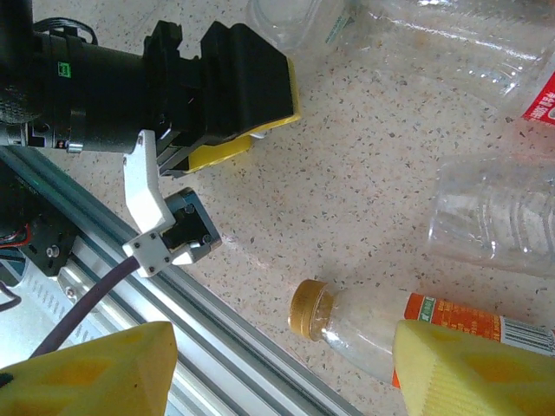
[request] I need to know which of the table at <347, 199> and the orange-label bottle at <368, 326> is farther from the camera. Use a full sentence.
[reply] Checking the table at <347, 199> against the orange-label bottle at <368, 326>, the farther from the camera turns out to be the table.
[request] I need to know which of the spot at <133, 233> and the spot at <406, 21> is farther from the camera. Use a full sentence.
[reply] Checking the spot at <133, 233> against the spot at <406, 21>, the farther from the camera turns out to be the spot at <133, 233>.
[request] I need to know which of the spot at <388, 296> and the spot at <466, 339> is farther from the camera. Use a full sentence.
[reply] Checking the spot at <388, 296> against the spot at <466, 339>, the farther from the camera turns out to be the spot at <388, 296>.
[request] I need to know which of the spot at <384, 220> and the spot at <213, 93> is farther from the camera. Use a full sentence.
[reply] Checking the spot at <384, 220> against the spot at <213, 93>, the farther from the camera turns out to be the spot at <384, 220>.
